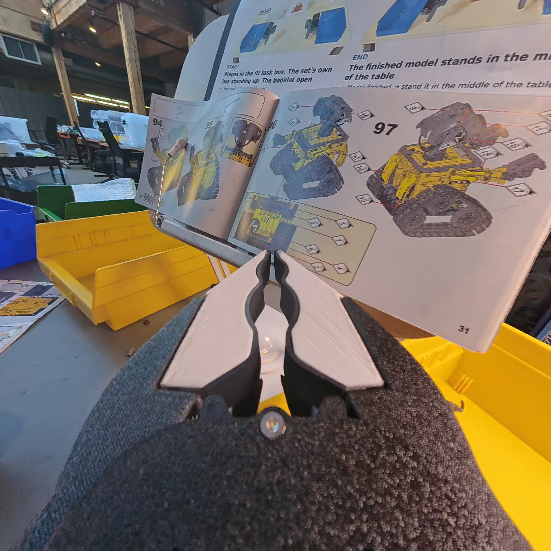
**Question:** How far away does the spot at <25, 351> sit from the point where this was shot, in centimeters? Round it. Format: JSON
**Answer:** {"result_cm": 27}

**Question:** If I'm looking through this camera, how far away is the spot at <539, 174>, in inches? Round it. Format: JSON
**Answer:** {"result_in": 4}

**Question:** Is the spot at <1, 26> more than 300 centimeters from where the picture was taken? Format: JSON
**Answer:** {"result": true}

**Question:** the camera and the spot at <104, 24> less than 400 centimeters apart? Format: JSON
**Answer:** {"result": false}

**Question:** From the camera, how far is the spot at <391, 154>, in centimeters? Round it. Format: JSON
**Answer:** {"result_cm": 14}

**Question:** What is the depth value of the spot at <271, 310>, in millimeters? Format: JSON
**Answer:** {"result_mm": 388}

